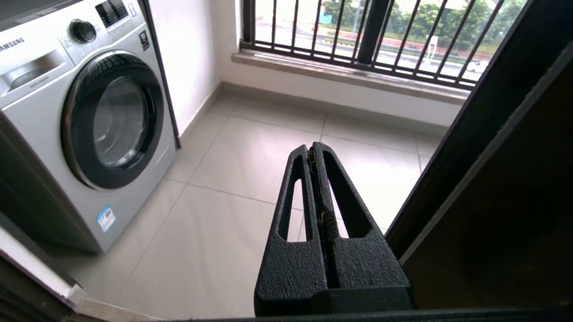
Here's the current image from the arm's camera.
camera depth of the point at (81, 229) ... 100 cm
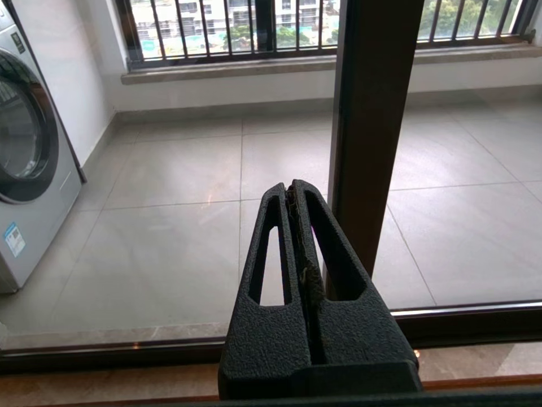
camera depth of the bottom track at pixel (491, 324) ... 103 cm
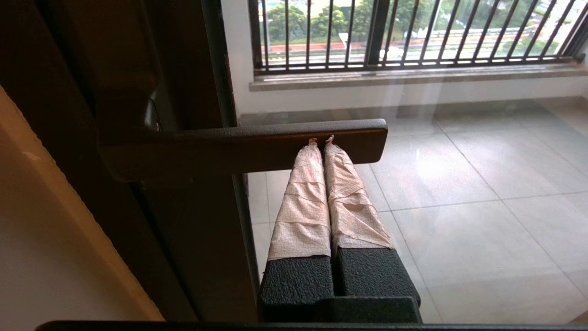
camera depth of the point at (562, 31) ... 211 cm
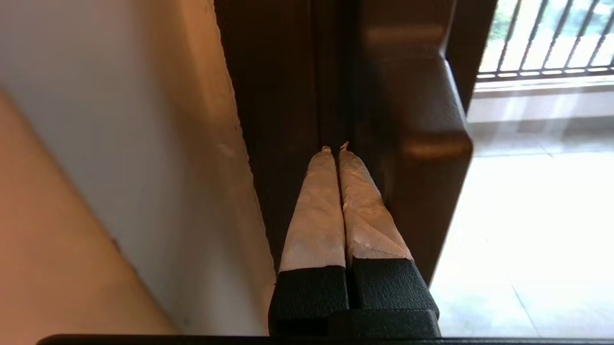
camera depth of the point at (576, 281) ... 119 cm
